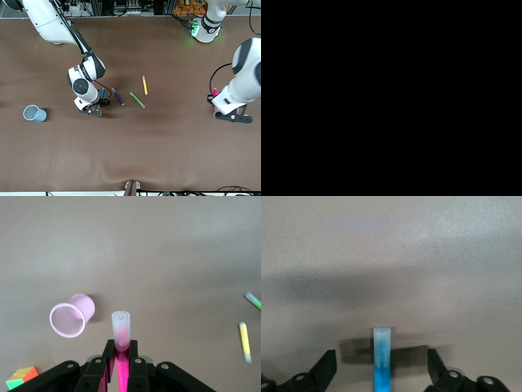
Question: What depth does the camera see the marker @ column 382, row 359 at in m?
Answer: 0.145 meters.

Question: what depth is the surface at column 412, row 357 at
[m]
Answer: 0.155 meters.

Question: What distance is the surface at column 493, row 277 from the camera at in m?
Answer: 0.136 meters.

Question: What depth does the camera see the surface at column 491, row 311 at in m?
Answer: 0.143 meters.

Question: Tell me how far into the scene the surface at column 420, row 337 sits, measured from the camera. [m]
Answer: 0.150 meters.

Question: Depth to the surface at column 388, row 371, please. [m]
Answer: 0.149 meters.

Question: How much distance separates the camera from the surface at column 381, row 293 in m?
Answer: 0.141 meters.

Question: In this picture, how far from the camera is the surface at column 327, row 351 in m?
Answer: 0.143 meters.

